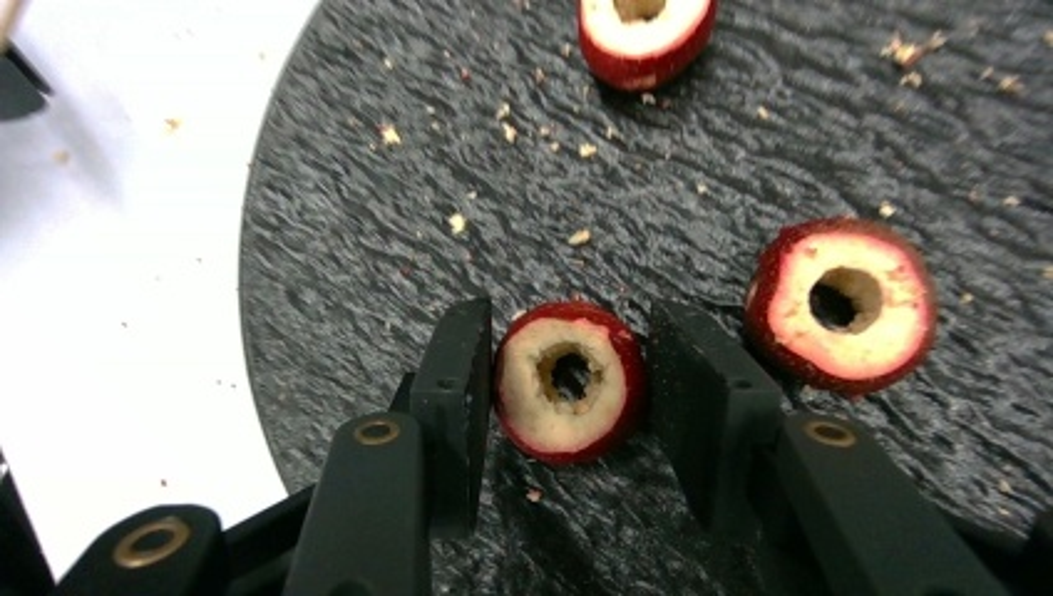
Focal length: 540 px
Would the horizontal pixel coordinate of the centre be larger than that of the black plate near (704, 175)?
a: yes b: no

b

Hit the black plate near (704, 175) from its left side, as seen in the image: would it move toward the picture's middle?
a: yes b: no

b

